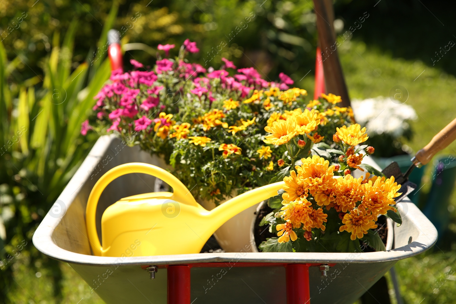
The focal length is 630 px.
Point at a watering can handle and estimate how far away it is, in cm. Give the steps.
Location: (123, 171)
Edge pixels: (85, 214), (172, 174)
Size in the image = √((172 - 85)² + (214 - 174)²) = 96 px
True size ≈ 17.1 cm
Depth = focal length · true size / size in the image = 630 · 17.1 / 96 = 112.2 cm
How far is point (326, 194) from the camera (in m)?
1.017
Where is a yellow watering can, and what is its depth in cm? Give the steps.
Location: (161, 216)
Edge pixels: (87, 224), (276, 194)
Size in the image = √((276 - 87)² + (224 - 194)²) = 191 px
True size ≈ 33.1 cm
Depth = focal length · true size / size in the image = 630 · 33.1 / 191 = 109.2 cm
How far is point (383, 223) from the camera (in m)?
1.205
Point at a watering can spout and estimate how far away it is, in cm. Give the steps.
Location: (244, 202)
Edge pixels: (211, 217), (284, 183)
Size in the image = √((284 - 211)² + (217 - 183)²) = 81 px
True size ≈ 13.9 cm
Depth = focal length · true size / size in the image = 630 · 13.9 / 81 = 108.1 cm
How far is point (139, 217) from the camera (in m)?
1.078
